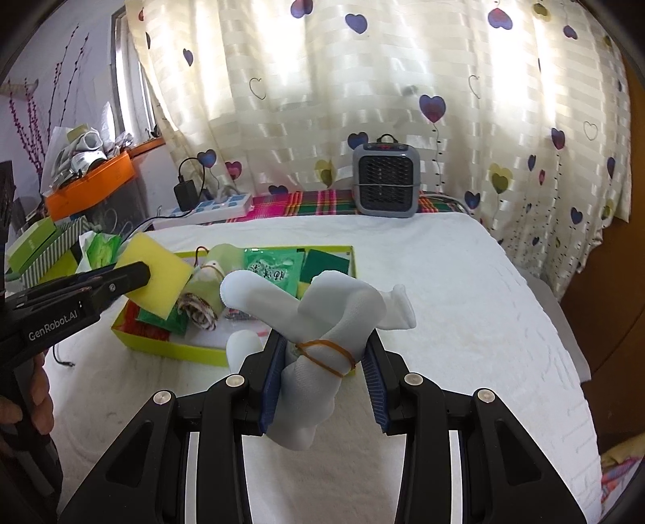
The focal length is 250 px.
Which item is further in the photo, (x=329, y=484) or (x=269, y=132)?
(x=269, y=132)

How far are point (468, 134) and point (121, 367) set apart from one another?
694 millimetres

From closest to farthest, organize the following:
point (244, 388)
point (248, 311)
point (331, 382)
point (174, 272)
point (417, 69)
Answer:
point (244, 388) < point (331, 382) < point (248, 311) < point (174, 272) < point (417, 69)

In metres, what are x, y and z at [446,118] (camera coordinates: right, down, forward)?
(0.271, -0.329, 0.412)

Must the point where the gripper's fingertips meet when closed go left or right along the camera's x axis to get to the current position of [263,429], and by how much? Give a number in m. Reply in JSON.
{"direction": "left", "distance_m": 0.019}

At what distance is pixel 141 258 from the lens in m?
0.160

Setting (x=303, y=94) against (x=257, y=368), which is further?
(x=303, y=94)

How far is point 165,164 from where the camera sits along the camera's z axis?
527 mm

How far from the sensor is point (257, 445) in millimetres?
155

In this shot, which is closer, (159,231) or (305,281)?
(305,281)

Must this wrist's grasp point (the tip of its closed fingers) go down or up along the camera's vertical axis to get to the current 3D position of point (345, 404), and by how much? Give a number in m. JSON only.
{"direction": "down", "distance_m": 0.072}

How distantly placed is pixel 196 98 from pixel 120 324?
0.474 metres

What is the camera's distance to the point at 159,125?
1.407ft

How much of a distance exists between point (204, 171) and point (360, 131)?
0.365 metres

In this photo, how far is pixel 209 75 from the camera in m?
0.395

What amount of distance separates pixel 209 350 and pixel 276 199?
1.413ft

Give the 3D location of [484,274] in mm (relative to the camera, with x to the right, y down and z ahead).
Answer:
(219, 5, 281)

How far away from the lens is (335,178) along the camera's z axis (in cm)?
53.6

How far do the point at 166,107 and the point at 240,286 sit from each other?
56.5 cm

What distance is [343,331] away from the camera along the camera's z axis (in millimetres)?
101

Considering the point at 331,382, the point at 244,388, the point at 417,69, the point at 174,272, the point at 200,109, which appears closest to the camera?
the point at 244,388

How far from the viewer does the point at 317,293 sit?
115 millimetres

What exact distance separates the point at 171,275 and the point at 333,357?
5.75 inches

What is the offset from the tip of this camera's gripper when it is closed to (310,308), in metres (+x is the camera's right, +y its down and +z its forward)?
(-0.006, -0.020, -0.016)

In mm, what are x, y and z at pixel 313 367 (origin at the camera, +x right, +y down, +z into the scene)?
(-3, 39, 96)

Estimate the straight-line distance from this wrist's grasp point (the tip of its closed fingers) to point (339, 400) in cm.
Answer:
8.9

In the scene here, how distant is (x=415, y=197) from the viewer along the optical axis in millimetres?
393
